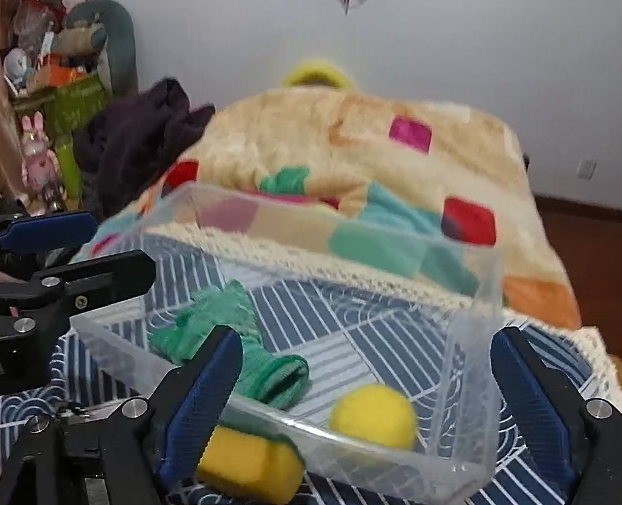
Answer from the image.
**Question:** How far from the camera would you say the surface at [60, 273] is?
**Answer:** approx. 111 mm

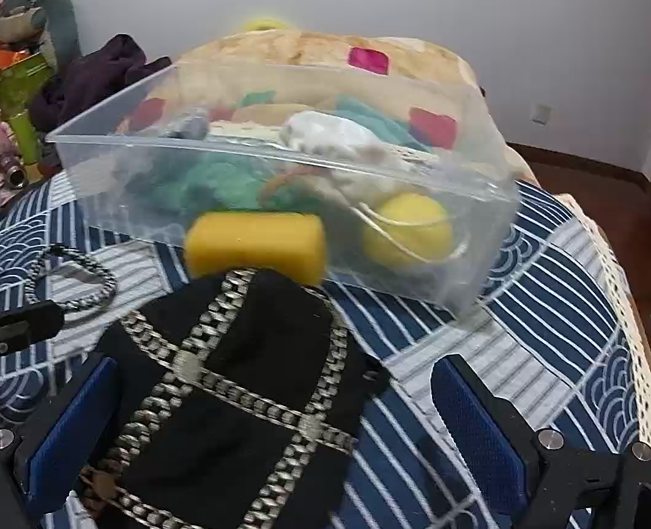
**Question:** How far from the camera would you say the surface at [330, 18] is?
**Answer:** approx. 1280 mm

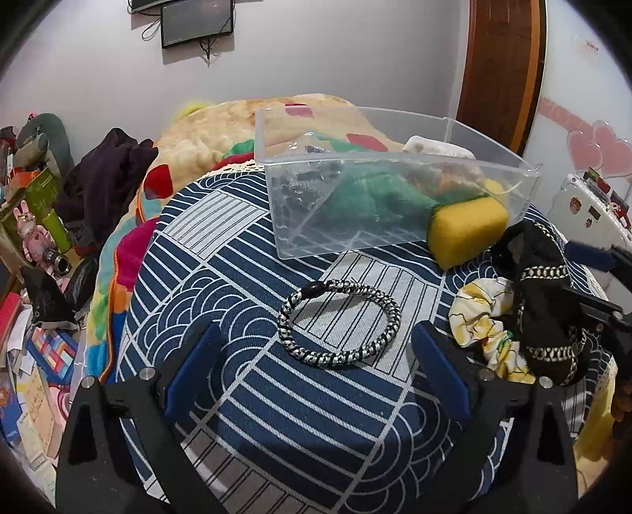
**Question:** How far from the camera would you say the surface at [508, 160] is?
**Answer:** approx. 183 mm

